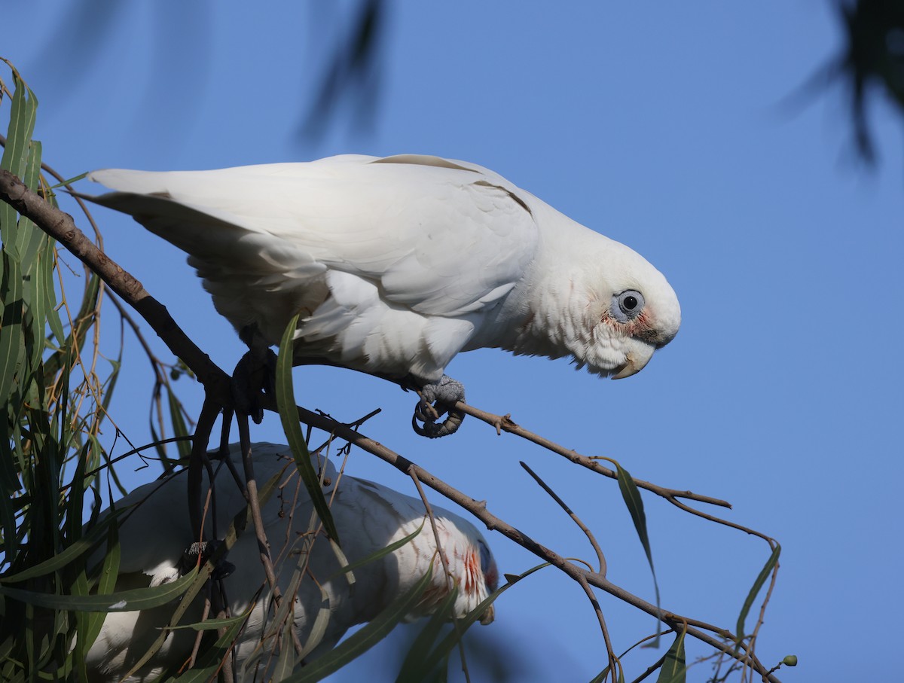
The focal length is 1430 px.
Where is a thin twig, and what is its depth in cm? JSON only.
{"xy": [571, 516], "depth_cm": 83.3}
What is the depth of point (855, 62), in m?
0.56
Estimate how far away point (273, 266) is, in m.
0.91
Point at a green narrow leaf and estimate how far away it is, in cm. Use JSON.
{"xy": [295, 430], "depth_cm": 81.9}
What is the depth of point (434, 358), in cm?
100.0
